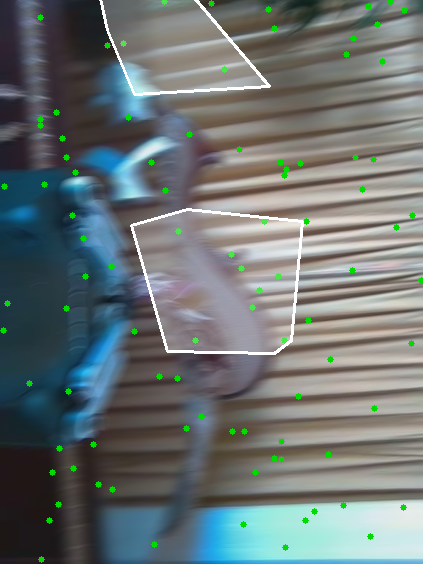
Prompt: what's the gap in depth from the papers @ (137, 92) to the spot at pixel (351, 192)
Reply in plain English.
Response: Something like 185 cm.

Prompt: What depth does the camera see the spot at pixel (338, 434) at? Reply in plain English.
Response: The camera is 245 cm from the spot at pixel (338, 434).

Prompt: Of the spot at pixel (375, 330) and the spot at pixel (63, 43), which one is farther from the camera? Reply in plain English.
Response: The spot at pixel (375, 330), it's more distant.

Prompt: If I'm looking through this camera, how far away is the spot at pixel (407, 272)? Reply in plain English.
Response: I'd estimate 238 cm.

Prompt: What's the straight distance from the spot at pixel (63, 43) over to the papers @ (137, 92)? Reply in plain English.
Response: Roughly 18 cm in a straight line.

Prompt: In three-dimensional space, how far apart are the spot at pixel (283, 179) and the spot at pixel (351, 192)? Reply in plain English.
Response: Roughly 48 cm in a straight line.

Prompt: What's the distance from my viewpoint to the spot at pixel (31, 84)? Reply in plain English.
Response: Approximately 39 cm.

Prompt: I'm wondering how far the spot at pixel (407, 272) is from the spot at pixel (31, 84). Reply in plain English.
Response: Somewhere around 255 cm.

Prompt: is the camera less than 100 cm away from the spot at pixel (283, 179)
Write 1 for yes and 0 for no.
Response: 0

